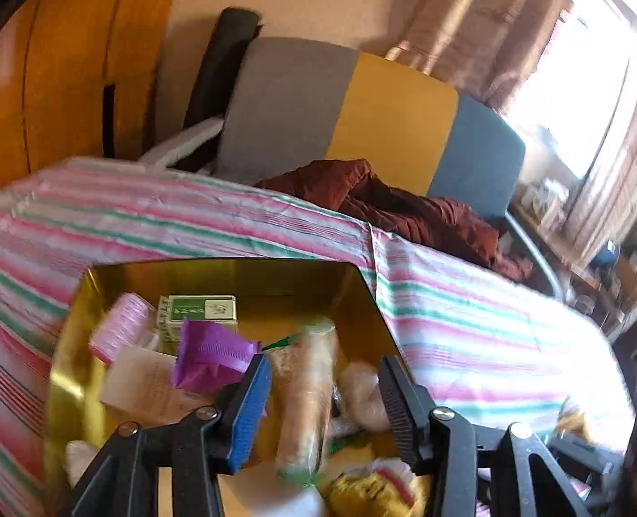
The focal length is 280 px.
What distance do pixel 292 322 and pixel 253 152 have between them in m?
0.78

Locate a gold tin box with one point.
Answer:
(286, 277)

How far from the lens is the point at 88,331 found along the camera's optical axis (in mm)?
181

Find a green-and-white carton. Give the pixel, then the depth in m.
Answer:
(199, 313), 0.216 m

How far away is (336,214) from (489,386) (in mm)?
352

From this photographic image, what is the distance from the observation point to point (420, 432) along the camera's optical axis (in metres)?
0.06

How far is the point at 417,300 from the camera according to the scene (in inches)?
13.71

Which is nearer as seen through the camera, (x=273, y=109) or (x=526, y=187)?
(x=273, y=109)

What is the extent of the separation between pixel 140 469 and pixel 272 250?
310mm

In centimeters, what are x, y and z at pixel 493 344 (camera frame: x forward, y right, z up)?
(32.7, 25.6, -11.9)

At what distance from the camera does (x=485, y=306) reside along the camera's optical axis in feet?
1.28

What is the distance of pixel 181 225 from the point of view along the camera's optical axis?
0.34 meters

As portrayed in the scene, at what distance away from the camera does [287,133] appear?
856 mm

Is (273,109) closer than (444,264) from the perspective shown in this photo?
No

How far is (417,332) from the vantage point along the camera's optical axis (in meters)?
0.30

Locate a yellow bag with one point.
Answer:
(375,500)

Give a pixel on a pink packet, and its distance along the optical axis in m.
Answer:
(123, 326), 0.181 m

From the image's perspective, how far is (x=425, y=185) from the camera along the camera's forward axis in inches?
35.68

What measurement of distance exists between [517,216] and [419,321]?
1148 mm

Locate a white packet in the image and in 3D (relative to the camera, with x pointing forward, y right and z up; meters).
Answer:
(145, 384), at (0.136, -0.111, -0.077)

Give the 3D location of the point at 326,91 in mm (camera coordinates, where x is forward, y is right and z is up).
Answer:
(791, 24, 558)

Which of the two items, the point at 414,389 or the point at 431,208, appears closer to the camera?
the point at 414,389
